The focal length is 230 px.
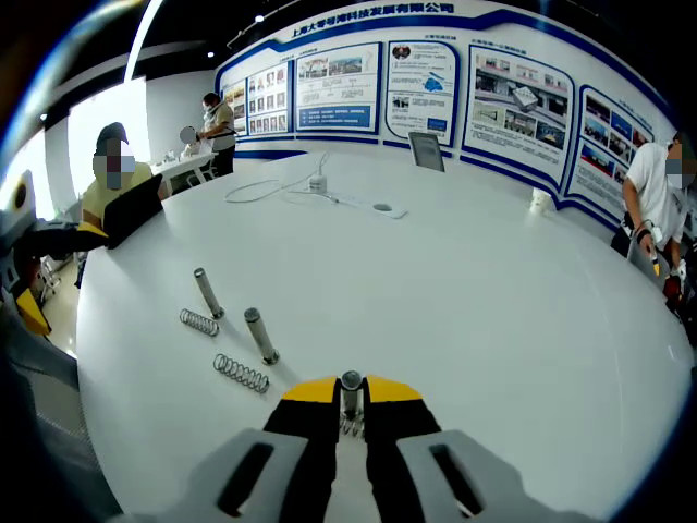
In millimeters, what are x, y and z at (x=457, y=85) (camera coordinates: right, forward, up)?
(903, 1325, 1574)

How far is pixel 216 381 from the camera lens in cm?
15.1

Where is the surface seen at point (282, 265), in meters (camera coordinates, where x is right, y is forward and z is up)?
(-0.091, 0.289, 0.005)

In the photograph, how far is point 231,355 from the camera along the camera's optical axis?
175 mm

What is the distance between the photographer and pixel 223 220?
0.40 metres

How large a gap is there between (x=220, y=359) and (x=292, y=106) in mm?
3179

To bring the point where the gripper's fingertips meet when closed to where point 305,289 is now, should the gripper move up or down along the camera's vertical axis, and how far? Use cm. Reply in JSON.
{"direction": "up", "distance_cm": 3.9}

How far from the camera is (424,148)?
1.16m

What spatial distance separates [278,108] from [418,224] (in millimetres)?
3218

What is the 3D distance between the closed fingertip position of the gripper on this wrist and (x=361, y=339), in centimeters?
7.6

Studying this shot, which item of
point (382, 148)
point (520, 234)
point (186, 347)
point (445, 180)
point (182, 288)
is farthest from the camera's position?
point (382, 148)

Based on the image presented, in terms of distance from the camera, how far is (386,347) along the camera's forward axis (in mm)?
195

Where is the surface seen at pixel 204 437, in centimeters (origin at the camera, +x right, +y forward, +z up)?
(-11.2, 10.9, -12.6)

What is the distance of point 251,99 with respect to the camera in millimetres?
2629

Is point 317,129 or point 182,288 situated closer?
point 182,288

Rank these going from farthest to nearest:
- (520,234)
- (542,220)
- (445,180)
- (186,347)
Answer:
(445,180) > (542,220) > (520,234) > (186,347)

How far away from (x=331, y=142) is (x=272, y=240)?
2499mm

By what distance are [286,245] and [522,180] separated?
6.755 feet

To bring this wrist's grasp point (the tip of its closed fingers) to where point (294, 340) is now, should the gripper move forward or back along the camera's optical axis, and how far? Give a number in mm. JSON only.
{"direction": "forward", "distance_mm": 71}

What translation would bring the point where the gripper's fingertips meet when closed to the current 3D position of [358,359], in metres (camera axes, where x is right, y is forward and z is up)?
(0.001, 0.059, -0.015)

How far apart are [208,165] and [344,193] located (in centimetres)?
216.0

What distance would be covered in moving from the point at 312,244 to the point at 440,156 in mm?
1380

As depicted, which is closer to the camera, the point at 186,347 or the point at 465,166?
the point at 186,347

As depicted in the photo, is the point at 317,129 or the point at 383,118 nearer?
the point at 383,118

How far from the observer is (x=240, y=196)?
520 mm

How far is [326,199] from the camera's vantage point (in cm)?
48.9

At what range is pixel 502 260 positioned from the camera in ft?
1.06
